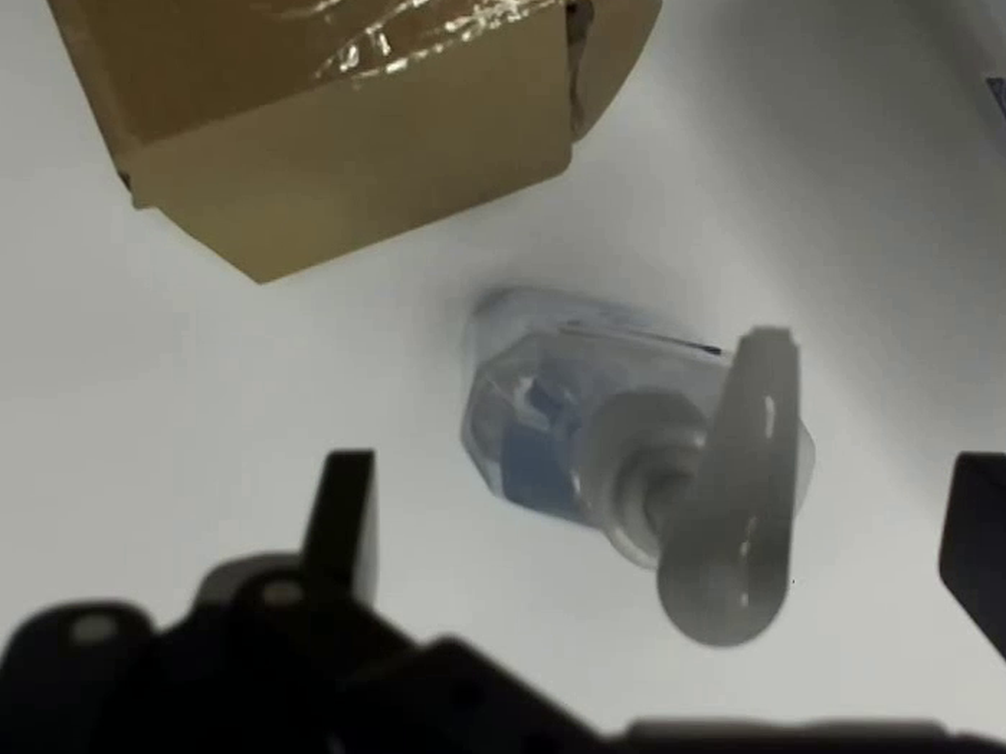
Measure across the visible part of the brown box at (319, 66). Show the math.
True size ≈ 13.7 cm
Edge pixels: (75, 66), (632, 66)
Size in the image = 632 − 75 = 557 px
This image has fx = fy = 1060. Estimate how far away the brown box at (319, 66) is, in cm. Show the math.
Distance from the camera = focal length × true size / size in the image = 1060 × 13.7 / 557 = 26.1 cm
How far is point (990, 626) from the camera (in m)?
0.146
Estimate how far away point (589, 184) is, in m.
0.310
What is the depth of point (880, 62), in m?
0.304
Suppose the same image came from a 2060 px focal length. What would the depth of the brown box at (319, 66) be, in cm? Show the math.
Distance from the camera = focal length × true size / size in the image = 2060 × 13.7 / 557 = 50.7 cm
